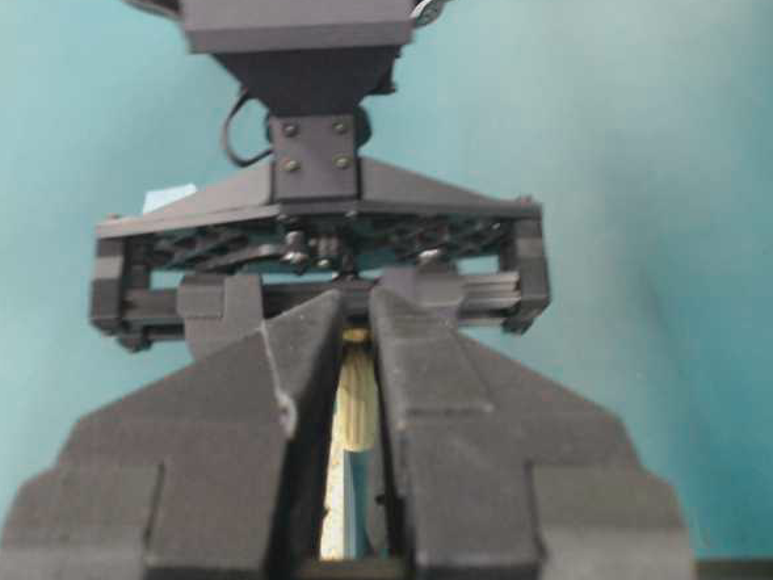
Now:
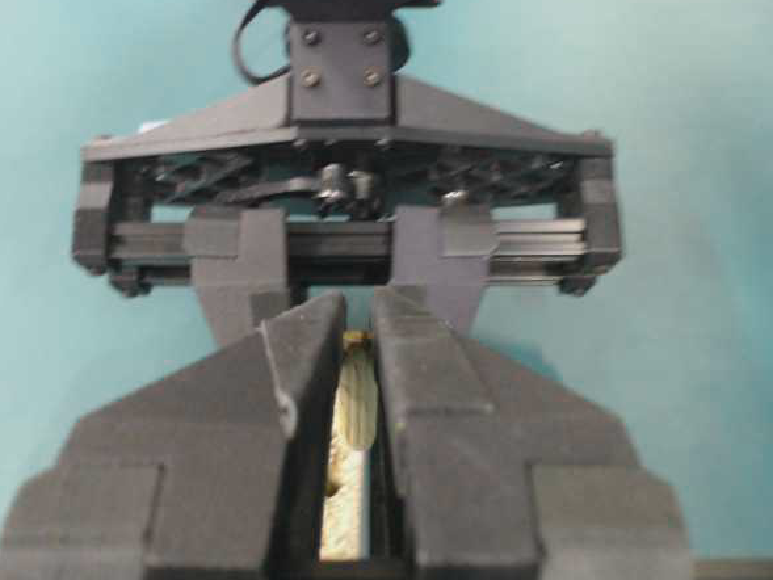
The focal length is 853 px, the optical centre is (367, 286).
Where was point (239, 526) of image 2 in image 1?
on the gripper
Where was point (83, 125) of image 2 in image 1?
[82, 188]
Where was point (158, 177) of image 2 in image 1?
[158, 248]
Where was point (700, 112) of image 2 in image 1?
[616, 176]
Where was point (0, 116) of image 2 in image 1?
[8, 179]
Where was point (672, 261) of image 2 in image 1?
[588, 311]
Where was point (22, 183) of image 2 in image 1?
[31, 241]
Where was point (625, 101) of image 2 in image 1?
[553, 166]
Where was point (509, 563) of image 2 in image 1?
on the gripper
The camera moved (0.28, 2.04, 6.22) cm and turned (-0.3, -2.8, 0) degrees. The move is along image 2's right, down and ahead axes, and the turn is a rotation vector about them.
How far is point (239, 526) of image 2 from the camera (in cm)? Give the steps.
In image 1: it moves with the camera, so can't triangulate
Estimated depth ~ 7.9 cm
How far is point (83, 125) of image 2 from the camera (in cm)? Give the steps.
In image 1: (82, 188)
Lens distortion: small
Corrected for the turn = (82, 188) rotated by (0.3, 2.8, 0) degrees = (127, 185)
Shift in y = 185 - 125 = 60 px
Pixels from centre = 185 - 286 = -101 px
Depth = (focal length * move down - pixels from centre * move ahead) / shift = (853 * 2.04 - (-101) * 6.22) / 60 = (1740.12 - (-628.22)) / 60 = 2368.34 / 60 = 39.5 cm
